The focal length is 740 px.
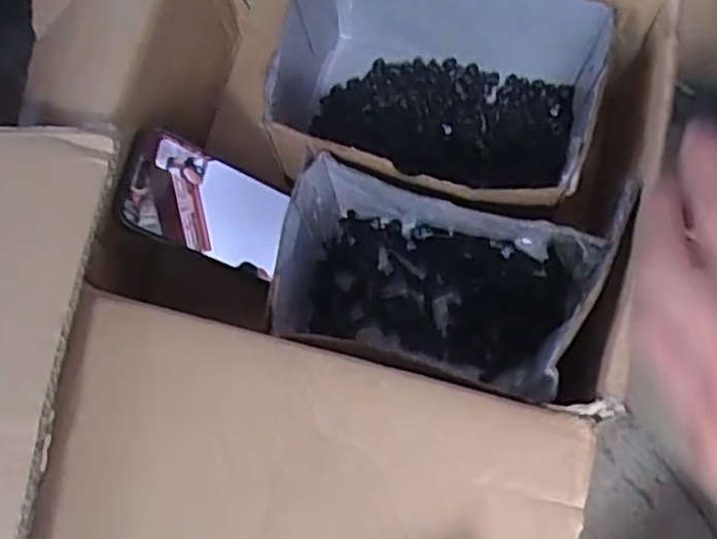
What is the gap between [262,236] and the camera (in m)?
0.511

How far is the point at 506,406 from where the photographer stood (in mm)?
377

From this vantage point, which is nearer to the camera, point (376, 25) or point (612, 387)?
point (612, 387)

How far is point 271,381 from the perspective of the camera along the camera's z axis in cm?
38.4

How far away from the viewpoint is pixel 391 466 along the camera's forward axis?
1.210 feet

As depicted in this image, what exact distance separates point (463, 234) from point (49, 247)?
28.1 centimetres

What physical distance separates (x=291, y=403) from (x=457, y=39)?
32.2 cm

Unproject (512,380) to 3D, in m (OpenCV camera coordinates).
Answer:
(0.103, 0.074, 0.494)

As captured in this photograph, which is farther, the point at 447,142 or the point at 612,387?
the point at 447,142

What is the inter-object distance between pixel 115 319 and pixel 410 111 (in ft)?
0.917

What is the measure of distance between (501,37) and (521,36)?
1.5 centimetres

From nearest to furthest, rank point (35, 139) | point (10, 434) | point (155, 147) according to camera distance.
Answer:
1. point (10, 434)
2. point (35, 139)
3. point (155, 147)

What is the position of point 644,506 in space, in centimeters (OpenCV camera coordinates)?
(18.9, 15.7, 49.0)

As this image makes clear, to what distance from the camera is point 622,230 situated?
1.401ft

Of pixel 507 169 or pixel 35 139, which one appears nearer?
pixel 35 139

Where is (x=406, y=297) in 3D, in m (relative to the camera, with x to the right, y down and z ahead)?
(0.035, 0.020, 0.529)

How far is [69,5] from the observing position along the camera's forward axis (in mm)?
519

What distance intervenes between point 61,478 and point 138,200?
0.573 ft

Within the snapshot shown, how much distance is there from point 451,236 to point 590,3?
17.8cm

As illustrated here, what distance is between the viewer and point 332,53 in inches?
23.25

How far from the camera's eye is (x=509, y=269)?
0.525 m

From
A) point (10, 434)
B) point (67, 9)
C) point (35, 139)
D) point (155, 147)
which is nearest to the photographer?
point (10, 434)

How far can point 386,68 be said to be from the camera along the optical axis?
58.4 cm
